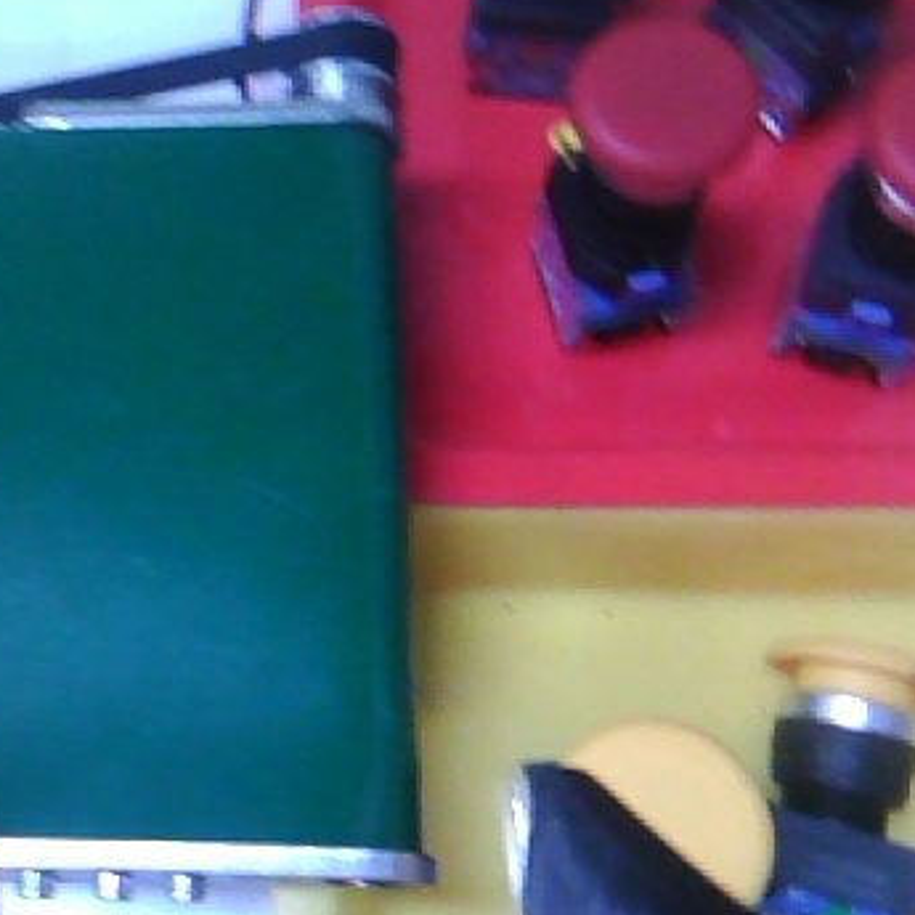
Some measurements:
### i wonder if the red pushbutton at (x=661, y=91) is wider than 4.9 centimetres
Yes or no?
No.

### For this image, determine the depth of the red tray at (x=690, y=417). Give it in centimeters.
32.5

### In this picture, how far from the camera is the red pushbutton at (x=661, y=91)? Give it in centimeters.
26.1

